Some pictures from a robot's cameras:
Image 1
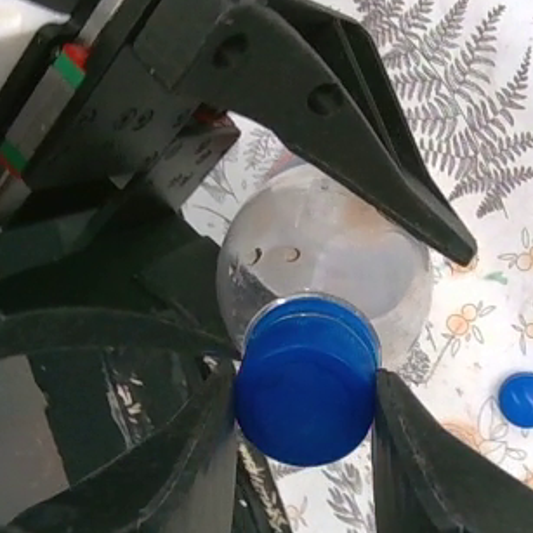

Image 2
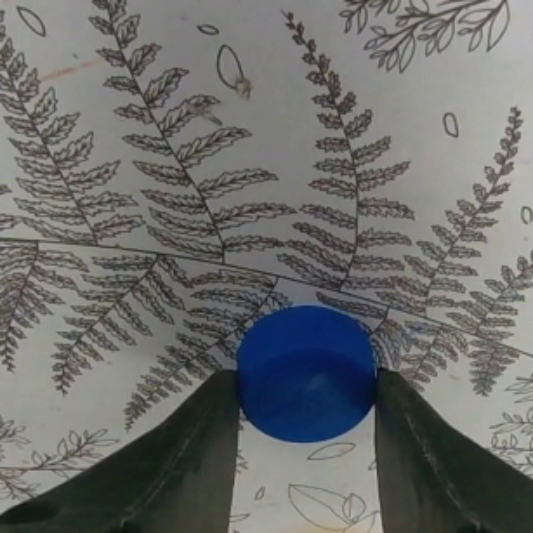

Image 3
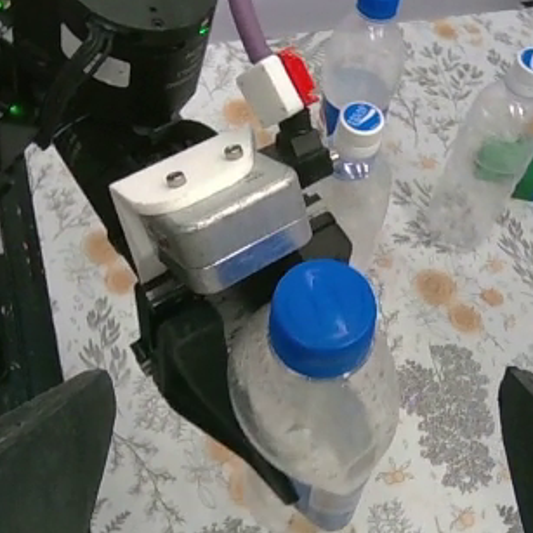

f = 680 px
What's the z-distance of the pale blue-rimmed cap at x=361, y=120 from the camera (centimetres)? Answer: 43.8 cm
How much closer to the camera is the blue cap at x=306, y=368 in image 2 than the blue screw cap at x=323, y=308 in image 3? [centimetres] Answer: 4.4 cm
